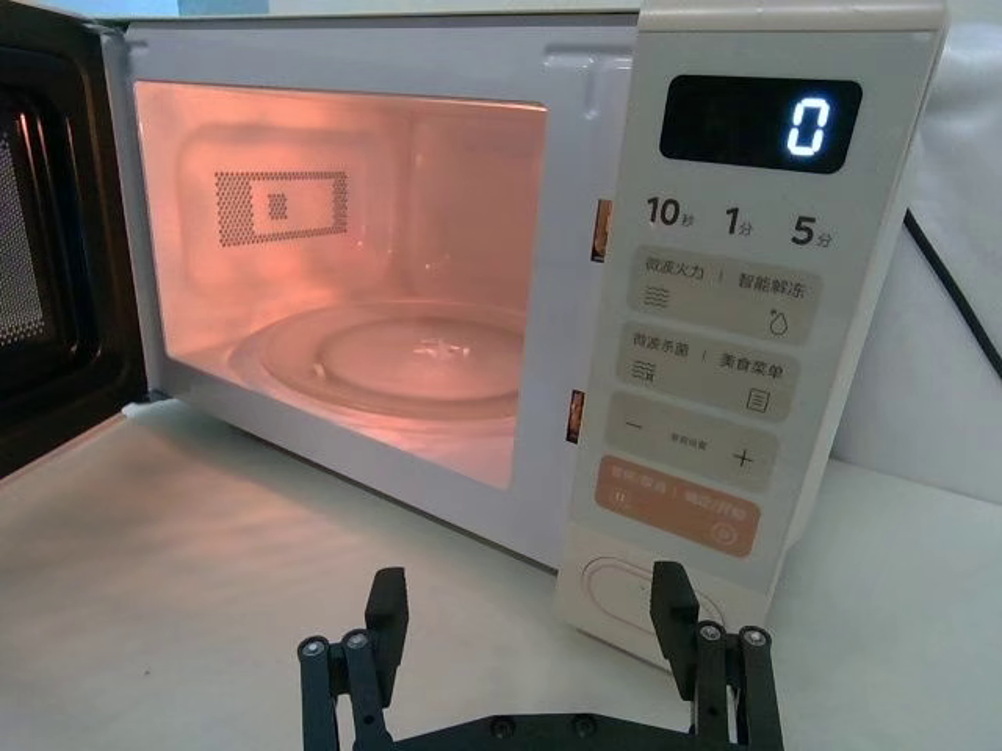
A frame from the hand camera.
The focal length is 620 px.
The estimated distance from the digital display at (760, 122) to the beige keys at (725, 285) is 1.9 inches.
In this image, the depth of the beige keys is roughly 7.8 inches.
